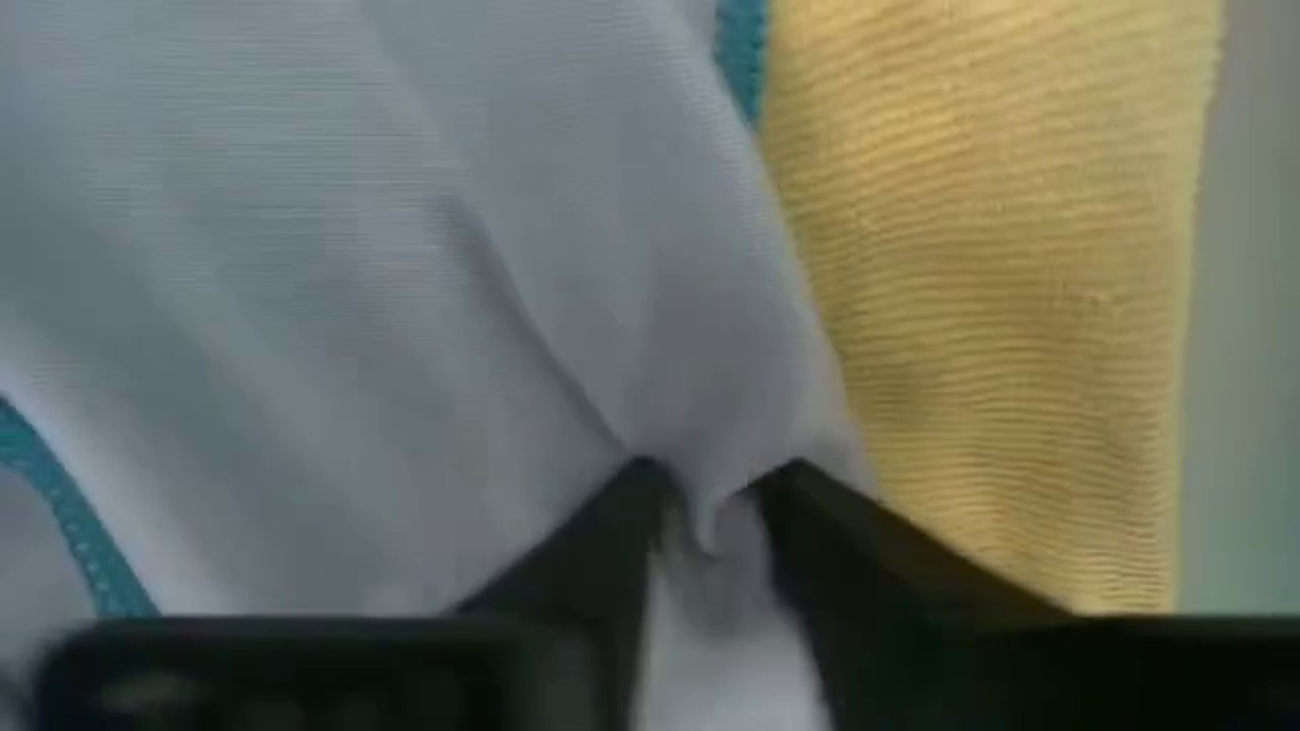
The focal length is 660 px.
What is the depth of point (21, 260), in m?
0.10
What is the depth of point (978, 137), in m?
0.10
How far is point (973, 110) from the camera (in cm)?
9.8
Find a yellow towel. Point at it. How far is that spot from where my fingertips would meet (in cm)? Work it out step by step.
Where the fingertips would meet: at (715, 480), depth ~ 10.9 cm
Yellow towel: at (982, 122), depth ~ 9.8 cm
Forward = object depth - fingertip depth = 9.8 - 10.9 = -1.1 cm
Right of the fingertips ~ 3.9 cm
Down from the fingertips ~ -5.5 cm
Distance = sqrt(forward**2 + right**2 + down**2) = sqrt((-1.1)**2 + 3.9**2 + (-5.5)**2) = 6.8 cm
